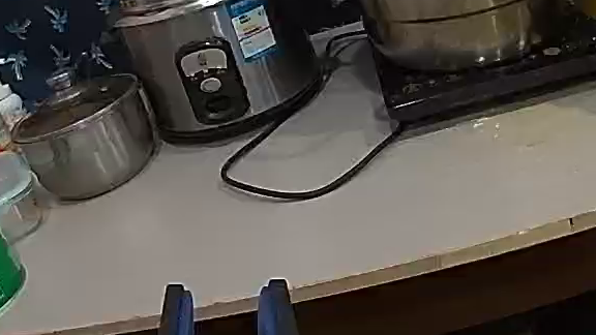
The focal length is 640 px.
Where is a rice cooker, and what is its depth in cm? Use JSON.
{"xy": [209, 24], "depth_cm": 76.4}
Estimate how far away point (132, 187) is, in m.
0.817
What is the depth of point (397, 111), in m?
0.680
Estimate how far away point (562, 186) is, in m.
0.508
